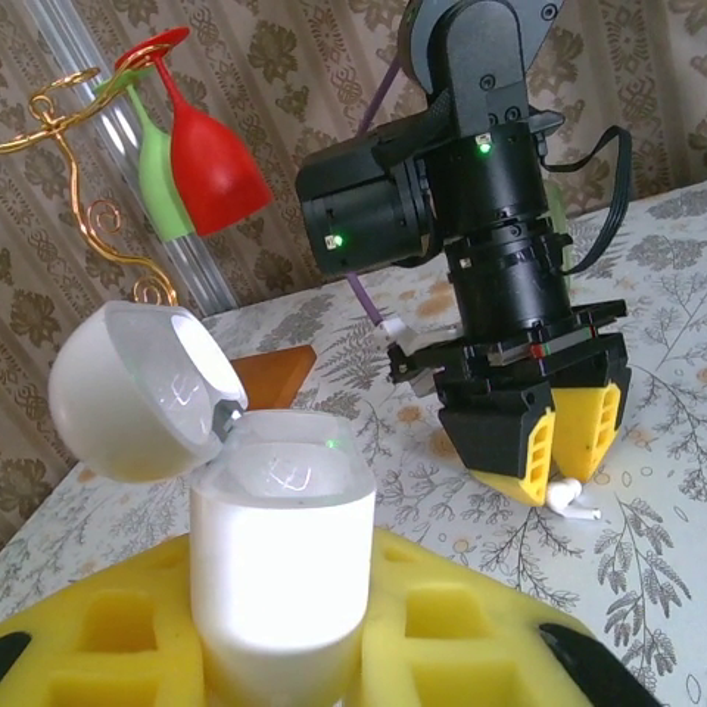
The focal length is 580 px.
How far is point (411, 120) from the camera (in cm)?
29.6
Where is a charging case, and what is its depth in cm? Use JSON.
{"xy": [279, 566], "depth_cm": 5.7}
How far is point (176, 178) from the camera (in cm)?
54.4
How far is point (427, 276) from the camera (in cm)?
66.6
